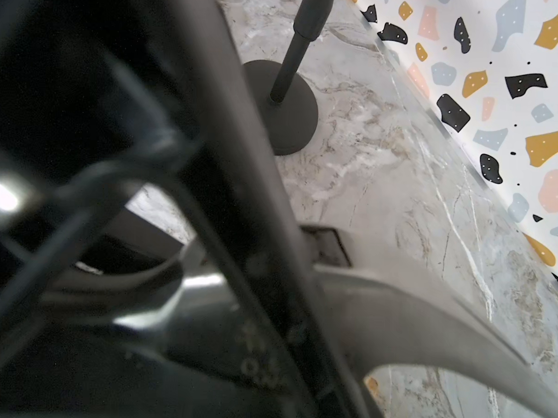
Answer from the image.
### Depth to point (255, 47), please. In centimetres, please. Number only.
39.2

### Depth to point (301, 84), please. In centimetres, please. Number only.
37.6

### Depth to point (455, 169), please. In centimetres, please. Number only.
43.7

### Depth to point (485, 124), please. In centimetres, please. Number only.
44.6

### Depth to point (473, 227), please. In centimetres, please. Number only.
41.2

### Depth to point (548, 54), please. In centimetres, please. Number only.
35.8

